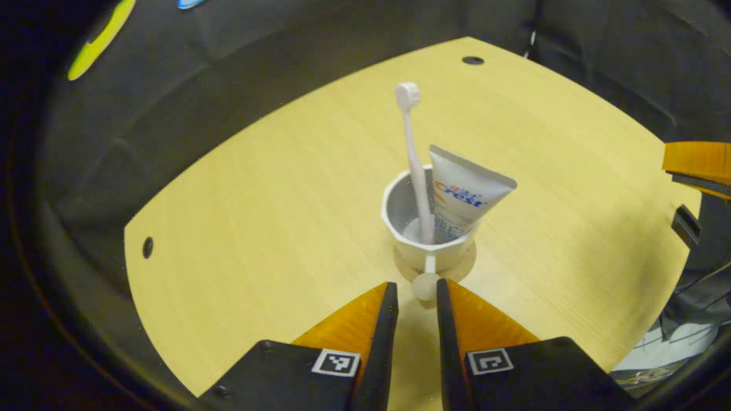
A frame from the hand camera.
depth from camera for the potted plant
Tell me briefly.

The camera can't see the potted plant from here.

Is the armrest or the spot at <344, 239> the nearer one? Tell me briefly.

I can't see the armrest here.

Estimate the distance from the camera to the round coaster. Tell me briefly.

Looks like 29.5 centimetres.

